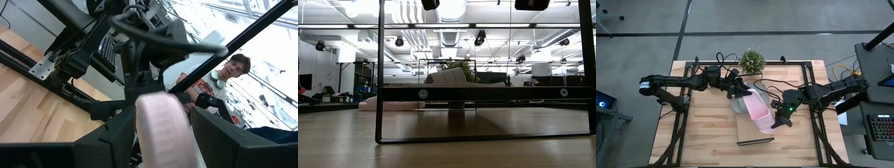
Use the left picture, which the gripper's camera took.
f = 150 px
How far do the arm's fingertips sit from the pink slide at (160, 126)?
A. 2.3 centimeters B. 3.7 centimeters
A
